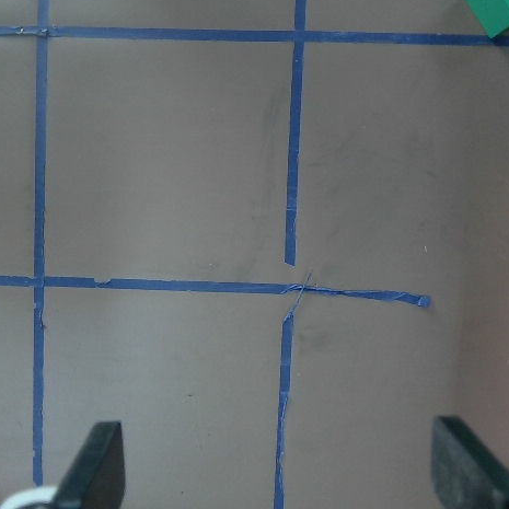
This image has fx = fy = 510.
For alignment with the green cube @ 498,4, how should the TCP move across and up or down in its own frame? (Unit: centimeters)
right 20.8; up 23.5
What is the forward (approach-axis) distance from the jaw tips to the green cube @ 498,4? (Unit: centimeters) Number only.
29.8
